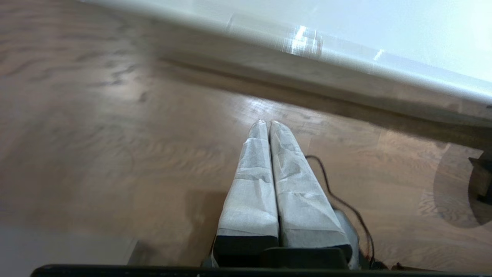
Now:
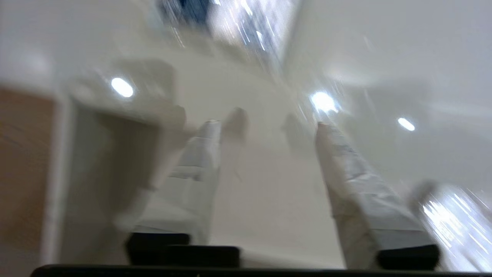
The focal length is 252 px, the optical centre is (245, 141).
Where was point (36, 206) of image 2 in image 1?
[12, 176]
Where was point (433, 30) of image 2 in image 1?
out of view
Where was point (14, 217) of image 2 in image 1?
out of view
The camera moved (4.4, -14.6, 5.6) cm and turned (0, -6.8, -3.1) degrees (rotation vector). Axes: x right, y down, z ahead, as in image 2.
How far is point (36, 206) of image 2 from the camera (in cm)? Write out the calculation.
Same point in image 1: (12, 176)
Lens distortion: small
Corrected for the turn = (12, 176) rotated by (0, 6.8, 3.1) degrees = (61, 162)
Disparity in y = 162 - 206 = -44 px
Pixels from centre = 162 - 141 = 21 px
Depth = (focal length * move down - pixels from centre * move ahead) / disparity = (252 * (-14.6) - 21 * 5.6) / (-44) = (-3679.2 - 117.6) / (-44) = -3796.8 / (-44) = 86.3 cm
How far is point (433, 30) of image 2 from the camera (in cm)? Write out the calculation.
Same point in image 1: out of view, so can't triangulate
Depth ≈ 28.0 cm
